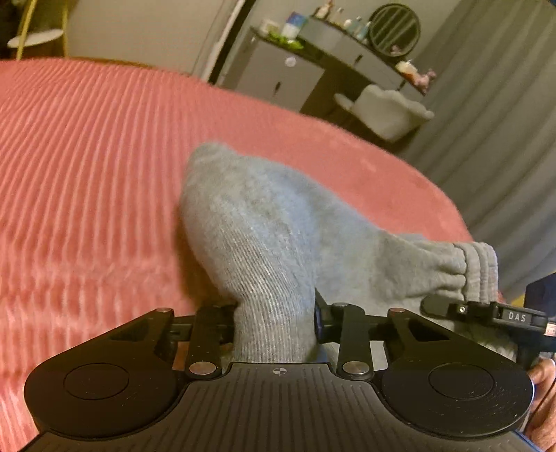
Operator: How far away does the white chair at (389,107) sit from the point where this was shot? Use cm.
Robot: 120.7 cm
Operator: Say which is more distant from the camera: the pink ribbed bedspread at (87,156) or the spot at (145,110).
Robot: The spot at (145,110)
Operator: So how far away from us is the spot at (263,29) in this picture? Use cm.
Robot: 119.0 cm
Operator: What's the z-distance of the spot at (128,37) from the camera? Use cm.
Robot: 111.2 cm
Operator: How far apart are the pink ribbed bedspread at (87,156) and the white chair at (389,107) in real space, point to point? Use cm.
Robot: 140.3 cm
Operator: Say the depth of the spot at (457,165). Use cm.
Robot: 125.0 cm
